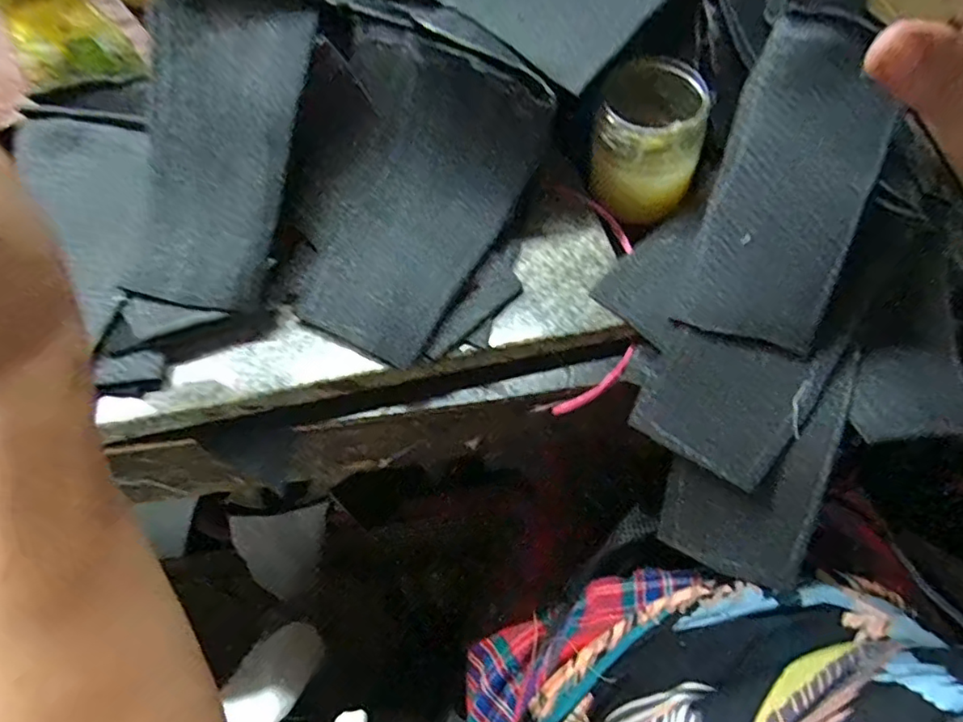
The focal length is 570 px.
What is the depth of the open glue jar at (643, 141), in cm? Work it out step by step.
Edge pixels: (666, 57), (625, 224)
True size ≈ 11.9 cm
Size in pixels = √((666 − 625)² + (224 − 57)²) = 172 px
Distance from the camera = focal length × true size ÷ size in pixels = 570 × 11.9 ÷ 172 = 39.4 cm
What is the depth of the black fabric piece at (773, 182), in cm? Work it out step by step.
Edge pixels: (842, 22), (736, 337)
True size ≈ 20.2 cm
Size in pixels = √((842 − 736)² + (337 − 22)²) = 332 px
Distance from the camera = focal length × true size ÷ size in pixels = 570 × 20.2 ÷ 332 = 34.7 cm
